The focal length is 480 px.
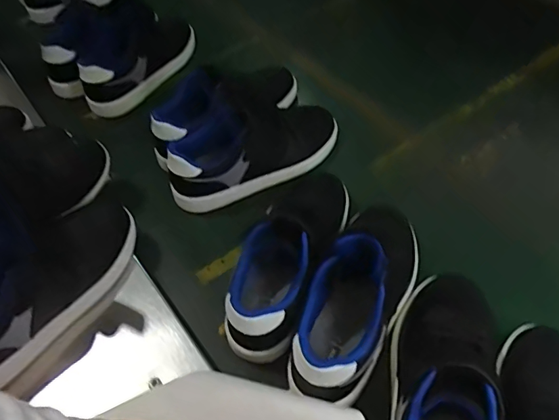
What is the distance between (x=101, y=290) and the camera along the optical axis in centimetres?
48.1

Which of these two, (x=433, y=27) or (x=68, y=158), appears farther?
(x=433, y=27)

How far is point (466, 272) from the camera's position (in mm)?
826

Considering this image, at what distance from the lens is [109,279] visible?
485 millimetres

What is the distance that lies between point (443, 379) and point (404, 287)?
0.127 m

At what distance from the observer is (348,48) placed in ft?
3.264

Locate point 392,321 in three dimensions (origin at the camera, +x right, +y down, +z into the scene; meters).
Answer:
(0.113, 0.111, 0.474)

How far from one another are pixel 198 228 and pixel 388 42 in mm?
635

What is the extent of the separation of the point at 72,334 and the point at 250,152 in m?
0.267

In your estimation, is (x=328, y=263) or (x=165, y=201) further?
(x=165, y=201)

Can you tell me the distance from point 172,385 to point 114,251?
15.6cm

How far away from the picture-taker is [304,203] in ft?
1.565

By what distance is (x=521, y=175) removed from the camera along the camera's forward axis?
78.2 centimetres

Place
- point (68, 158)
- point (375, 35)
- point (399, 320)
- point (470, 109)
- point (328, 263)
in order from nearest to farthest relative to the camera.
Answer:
point (328, 263), point (399, 320), point (68, 158), point (470, 109), point (375, 35)

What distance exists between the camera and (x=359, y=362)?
0.404 m

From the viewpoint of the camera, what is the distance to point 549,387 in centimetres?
38.5

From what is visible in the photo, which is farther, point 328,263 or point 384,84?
point 384,84

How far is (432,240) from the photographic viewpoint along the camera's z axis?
79.1cm

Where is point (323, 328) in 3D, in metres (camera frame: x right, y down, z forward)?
(0.043, 0.116, 0.470)

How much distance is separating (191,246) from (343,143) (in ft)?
1.868

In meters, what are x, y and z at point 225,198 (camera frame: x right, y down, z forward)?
(-0.064, -0.014, 0.570)

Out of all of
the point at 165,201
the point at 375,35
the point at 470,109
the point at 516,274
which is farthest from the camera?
the point at 375,35

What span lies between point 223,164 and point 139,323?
0.195 metres
